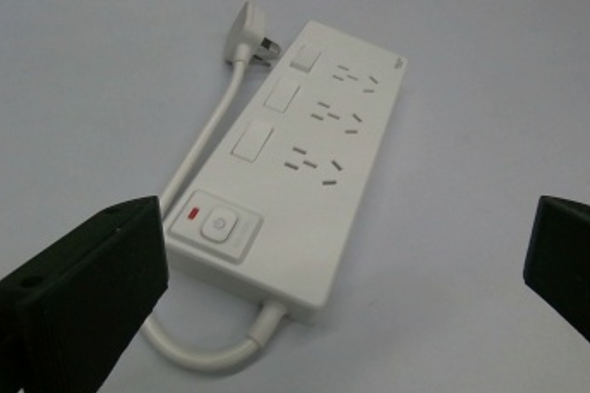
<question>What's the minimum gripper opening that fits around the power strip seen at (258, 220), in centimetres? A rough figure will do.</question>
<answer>I'd put it at 8 centimetres.</answer>
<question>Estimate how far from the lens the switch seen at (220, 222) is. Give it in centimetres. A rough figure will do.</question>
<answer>Around 18 centimetres.</answer>
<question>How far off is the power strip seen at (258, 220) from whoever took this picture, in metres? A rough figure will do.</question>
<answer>0.19 metres.</answer>
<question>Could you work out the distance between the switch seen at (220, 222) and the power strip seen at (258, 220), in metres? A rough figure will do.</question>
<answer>Estimated: 0.02 metres.</answer>
